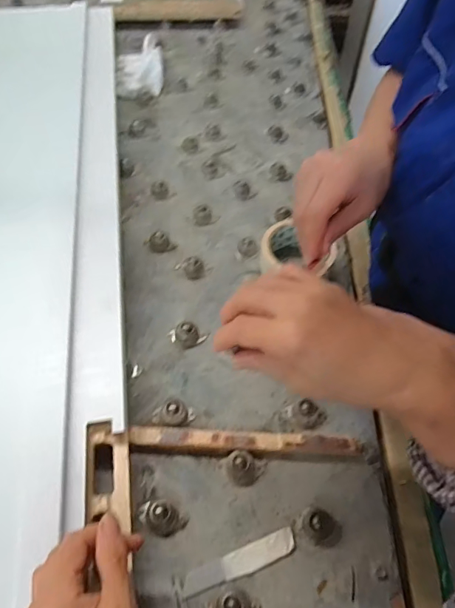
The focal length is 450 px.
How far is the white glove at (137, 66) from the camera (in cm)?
85.0
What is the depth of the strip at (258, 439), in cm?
45.0
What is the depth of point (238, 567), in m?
0.401
